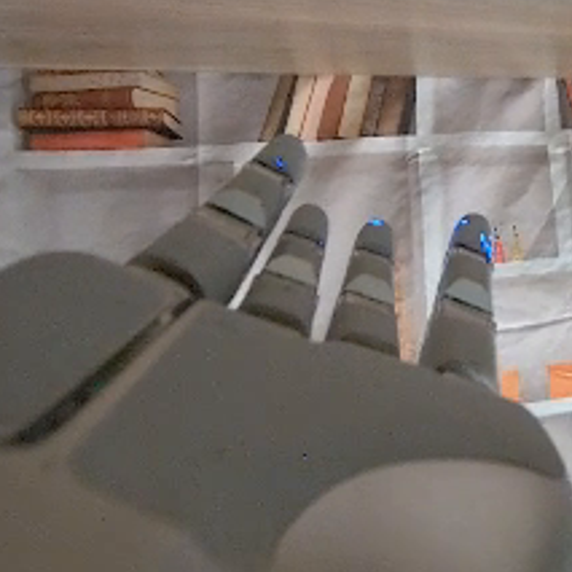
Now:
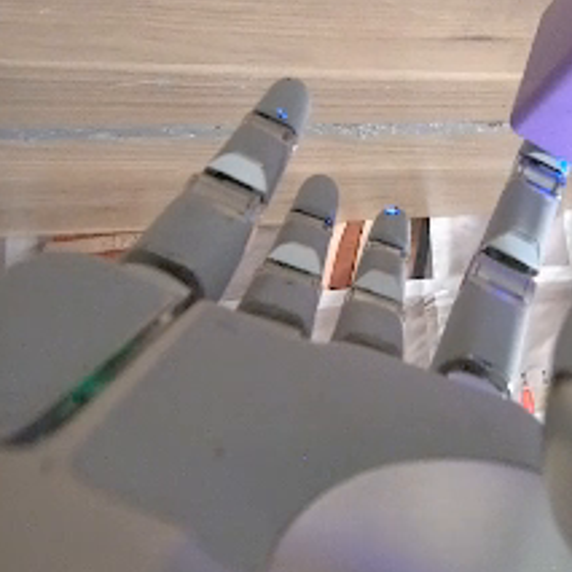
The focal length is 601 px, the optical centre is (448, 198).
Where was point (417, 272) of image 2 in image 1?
[403, 124]
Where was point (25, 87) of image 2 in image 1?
out of view
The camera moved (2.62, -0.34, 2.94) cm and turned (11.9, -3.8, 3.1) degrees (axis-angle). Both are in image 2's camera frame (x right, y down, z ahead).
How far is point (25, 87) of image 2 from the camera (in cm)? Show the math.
Same point in image 1: out of view, so can't triangulate
Depth by eye ≈ 32.0 cm
